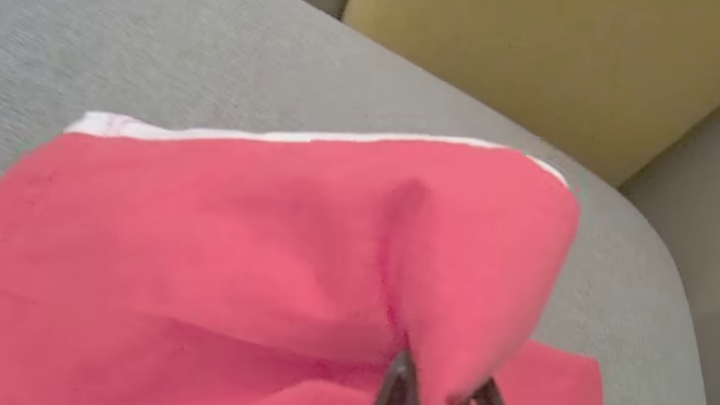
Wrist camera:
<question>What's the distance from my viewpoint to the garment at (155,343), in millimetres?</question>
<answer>I'd estimate 169mm.</answer>
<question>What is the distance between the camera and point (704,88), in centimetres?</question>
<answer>Somewhere near 44.0cm.</answer>
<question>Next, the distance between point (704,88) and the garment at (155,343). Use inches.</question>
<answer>Just about 17.6in.</answer>
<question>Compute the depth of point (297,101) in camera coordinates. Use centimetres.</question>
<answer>Its depth is about 31.7cm.</answer>
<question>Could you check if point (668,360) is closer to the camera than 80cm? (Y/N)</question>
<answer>Y</answer>
